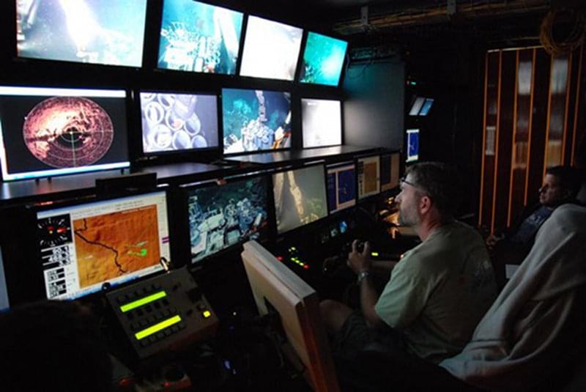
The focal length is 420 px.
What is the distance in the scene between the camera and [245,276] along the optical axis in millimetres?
2225

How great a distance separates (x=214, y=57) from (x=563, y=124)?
4344 millimetres

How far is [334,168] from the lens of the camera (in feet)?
9.67

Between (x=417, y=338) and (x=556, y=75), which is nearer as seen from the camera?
(x=417, y=338)

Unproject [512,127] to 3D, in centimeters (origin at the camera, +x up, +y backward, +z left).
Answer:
(87, -528, -278)

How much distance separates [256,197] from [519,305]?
1426 millimetres

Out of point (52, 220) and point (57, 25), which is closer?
point (52, 220)

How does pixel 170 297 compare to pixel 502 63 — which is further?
pixel 502 63

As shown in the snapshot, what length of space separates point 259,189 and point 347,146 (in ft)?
5.73

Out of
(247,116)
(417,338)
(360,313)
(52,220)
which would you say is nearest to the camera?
(52,220)

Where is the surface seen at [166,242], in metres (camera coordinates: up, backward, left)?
(-0.20, -1.77, 0.54)

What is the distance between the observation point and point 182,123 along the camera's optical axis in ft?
7.76

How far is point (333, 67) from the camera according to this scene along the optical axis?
3.82 metres

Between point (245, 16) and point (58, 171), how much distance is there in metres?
1.63

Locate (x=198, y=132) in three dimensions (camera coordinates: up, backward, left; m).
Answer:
(0.38, -2.47, 0.56)

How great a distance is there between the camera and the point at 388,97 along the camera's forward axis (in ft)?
12.6

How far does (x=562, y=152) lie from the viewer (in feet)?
16.3

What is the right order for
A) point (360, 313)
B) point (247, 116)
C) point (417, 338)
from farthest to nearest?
point (247, 116) > point (360, 313) > point (417, 338)

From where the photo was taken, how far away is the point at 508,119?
530 cm

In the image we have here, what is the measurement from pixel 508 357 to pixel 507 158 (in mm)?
4783

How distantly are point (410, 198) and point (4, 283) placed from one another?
1.69 metres

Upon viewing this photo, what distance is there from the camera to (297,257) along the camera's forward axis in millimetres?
2486

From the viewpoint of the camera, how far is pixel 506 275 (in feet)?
8.63
